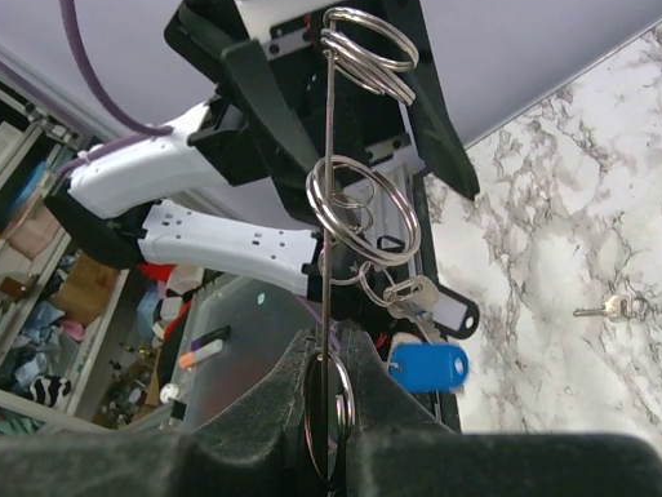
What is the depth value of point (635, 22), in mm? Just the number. 658
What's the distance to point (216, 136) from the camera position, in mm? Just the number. 408
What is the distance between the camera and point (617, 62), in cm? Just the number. 61.8
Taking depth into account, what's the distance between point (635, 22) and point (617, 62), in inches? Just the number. 3.6
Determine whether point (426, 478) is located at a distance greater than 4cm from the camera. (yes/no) No
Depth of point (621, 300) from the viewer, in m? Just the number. 0.444
